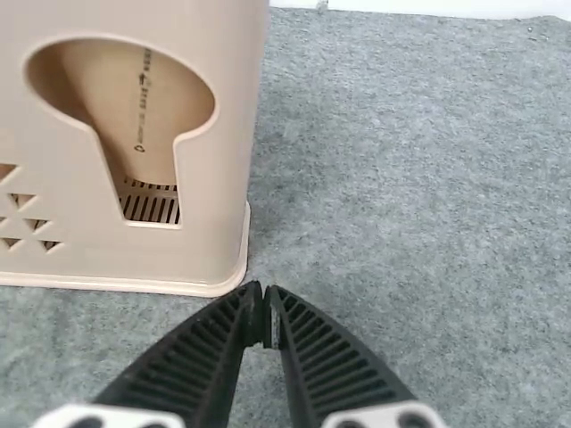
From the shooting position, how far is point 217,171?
128 millimetres

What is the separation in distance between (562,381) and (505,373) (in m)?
0.027

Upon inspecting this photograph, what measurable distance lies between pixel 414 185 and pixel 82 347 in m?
0.185

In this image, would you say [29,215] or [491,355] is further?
[491,355]

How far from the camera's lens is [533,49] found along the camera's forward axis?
1.082 feet

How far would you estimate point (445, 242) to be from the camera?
8.44 inches

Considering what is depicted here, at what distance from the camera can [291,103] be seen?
0.262 metres

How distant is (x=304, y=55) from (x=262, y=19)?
0.657 ft

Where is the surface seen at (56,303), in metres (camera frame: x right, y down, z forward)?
(-0.094, 0.039, 0.170)

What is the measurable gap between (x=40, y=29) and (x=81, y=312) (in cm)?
11.7

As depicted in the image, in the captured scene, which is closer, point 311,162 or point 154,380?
point 154,380

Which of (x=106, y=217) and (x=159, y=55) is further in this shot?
(x=106, y=217)

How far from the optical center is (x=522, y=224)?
0.227 meters

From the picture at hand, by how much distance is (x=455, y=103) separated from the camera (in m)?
0.280

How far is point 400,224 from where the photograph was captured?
0.713 ft

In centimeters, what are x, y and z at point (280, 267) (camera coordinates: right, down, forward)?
(0.0, 2.7, 19.5)

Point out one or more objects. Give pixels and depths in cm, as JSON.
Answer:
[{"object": "basket", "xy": [224, 133], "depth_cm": 11.8}, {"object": "cup", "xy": [108, 98], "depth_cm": 11.1}]

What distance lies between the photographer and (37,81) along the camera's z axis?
105 millimetres
